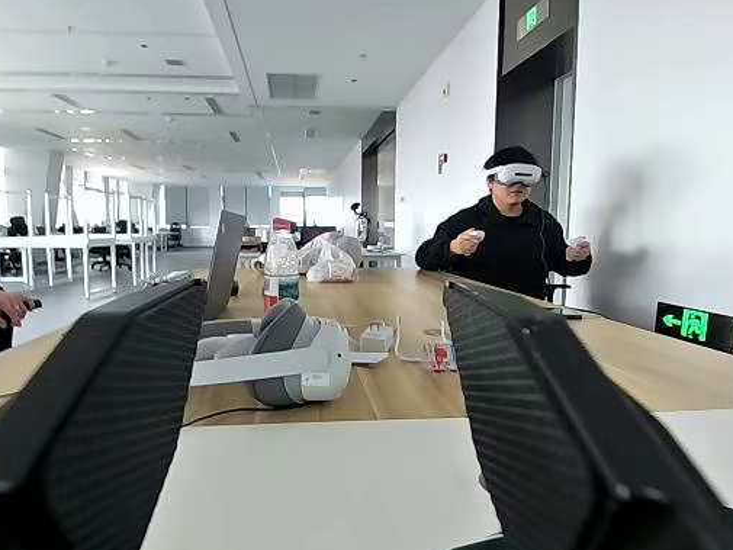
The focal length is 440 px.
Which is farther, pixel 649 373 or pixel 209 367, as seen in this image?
pixel 649 373

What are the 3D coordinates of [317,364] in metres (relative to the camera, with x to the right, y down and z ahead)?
(-0.054, 0.097, 0.471)

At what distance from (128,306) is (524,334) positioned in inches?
2.52

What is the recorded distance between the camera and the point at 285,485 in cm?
33.9

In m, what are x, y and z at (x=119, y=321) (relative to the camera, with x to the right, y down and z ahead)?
(-0.038, 0.007, 0.066)

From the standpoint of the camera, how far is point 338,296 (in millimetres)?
1240

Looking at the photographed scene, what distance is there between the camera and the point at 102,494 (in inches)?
2.33

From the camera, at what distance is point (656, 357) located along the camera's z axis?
0.722m

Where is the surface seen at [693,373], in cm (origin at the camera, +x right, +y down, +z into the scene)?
(45.2, 13.7, 64.4)

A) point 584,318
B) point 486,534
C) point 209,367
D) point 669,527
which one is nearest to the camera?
point 669,527

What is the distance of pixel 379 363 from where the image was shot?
64.7 cm

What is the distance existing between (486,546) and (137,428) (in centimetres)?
26.5

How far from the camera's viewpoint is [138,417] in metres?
0.068

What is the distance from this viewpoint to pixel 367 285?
4.738 feet

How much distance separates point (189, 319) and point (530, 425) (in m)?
0.065

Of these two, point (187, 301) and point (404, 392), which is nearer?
point (187, 301)

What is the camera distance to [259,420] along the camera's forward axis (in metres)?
0.452

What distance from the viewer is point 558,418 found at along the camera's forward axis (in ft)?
0.194

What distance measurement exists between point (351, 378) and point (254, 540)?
314 mm

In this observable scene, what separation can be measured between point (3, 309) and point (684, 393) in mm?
1294

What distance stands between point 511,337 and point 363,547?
26.3cm

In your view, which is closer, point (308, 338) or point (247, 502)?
point (247, 502)

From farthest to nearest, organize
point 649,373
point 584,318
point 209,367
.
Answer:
1. point 584,318
2. point 649,373
3. point 209,367
